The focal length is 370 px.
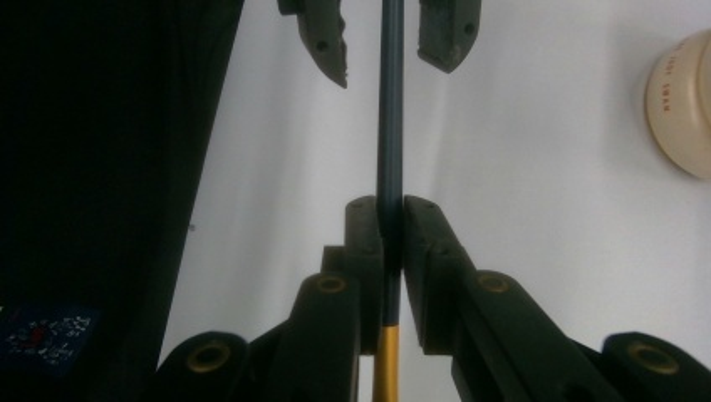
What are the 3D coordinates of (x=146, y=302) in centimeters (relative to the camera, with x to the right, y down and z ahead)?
(-11.6, 5.7, 20.3)

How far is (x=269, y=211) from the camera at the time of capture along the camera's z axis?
0.194 metres

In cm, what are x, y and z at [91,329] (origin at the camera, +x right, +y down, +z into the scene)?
(-14.6, 7.1, 20.1)

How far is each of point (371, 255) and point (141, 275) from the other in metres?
0.181

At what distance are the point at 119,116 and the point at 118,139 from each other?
0.014 m

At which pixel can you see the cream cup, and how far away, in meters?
(683, 104), 0.218 meters

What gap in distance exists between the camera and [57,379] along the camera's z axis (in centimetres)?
19.7

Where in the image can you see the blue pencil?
[388,126]

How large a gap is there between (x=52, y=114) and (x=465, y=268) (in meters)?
0.221

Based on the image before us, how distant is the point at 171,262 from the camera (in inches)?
7.96

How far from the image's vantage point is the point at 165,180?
0.692 ft

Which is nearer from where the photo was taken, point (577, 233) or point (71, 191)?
point (71, 191)

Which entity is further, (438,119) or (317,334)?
(438,119)

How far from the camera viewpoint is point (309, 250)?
0.644ft

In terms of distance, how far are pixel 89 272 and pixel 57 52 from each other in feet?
0.385

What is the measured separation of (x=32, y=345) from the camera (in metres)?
0.192

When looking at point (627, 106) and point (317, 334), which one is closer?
point (317, 334)

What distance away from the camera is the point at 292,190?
0.198 metres

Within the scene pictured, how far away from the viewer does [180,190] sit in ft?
0.674
